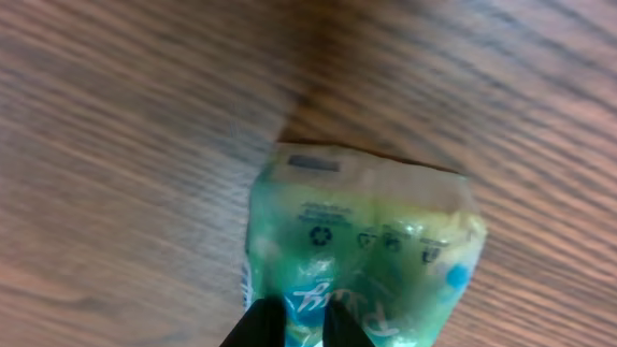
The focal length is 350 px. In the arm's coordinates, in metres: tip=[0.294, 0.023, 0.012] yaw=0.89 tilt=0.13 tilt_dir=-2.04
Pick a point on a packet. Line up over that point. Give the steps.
Packet: pixel (369, 252)
Going straight down, the gripper lands at: (296, 317)
Gap right in the image: about 0.018 m
Gap up in the image: about 0.019 m
Image right, in the arm's axes = (cos(yaw), sin(yaw)) = (cos(0.89), sin(0.89)) = (0.629, 0.777)
Image up, in the arm's axes = (-sin(yaw), cos(yaw)) = (-0.777, 0.629)
Move = gap right * image right + gap up * image up = 0.018 * (0.629, 0.777) + 0.019 * (-0.777, 0.629) = (-0.003, 0.026) m
Goal = tip + move = (0.294, 0.023) + (-0.003, 0.026) = (0.291, 0.049) m
Distance to move = sqrt((-0.003)^2 + 0.026^2) = 0.026 m
Lined up already (within 0.02 m)? 0.026 >= 0.02, so no
